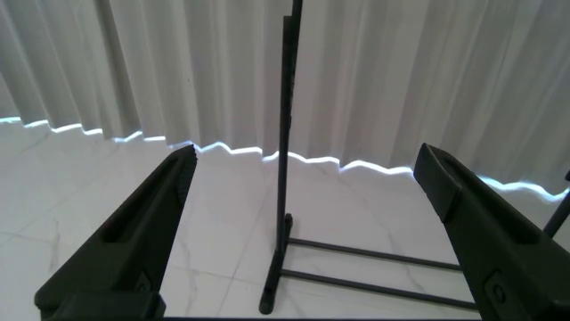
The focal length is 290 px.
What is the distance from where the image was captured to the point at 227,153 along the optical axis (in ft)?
4.935

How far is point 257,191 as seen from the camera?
128.7 cm

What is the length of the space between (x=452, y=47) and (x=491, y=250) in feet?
4.081

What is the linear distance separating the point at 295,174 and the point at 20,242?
1061 millimetres

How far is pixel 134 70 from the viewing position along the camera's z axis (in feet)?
4.650

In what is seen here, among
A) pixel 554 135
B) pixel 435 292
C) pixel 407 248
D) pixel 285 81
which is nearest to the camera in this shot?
pixel 285 81

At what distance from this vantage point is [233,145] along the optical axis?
153.8 cm

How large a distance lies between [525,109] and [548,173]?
0.379 meters

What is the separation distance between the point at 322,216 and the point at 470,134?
77.8cm

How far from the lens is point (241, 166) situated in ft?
4.705

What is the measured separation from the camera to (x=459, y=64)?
45.74 inches

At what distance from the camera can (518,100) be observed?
3.938ft

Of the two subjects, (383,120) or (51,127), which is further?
(51,127)

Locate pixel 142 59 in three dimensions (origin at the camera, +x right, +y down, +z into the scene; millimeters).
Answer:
(-678, -491, 1383)

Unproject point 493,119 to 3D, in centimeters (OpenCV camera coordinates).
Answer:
(91.5, -18.2, 125.3)

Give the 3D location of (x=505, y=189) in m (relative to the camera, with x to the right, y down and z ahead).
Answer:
(1.070, 0.134, 1.388)

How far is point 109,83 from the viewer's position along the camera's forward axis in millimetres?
1443

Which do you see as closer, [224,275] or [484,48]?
[224,275]

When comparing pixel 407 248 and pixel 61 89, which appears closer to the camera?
pixel 407 248

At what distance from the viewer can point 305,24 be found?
3.891 feet

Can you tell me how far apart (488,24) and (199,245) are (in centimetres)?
133.3

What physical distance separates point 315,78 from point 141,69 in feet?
2.791

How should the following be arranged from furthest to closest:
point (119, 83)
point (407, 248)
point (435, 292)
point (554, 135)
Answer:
point (119, 83) → point (554, 135) → point (407, 248) → point (435, 292)
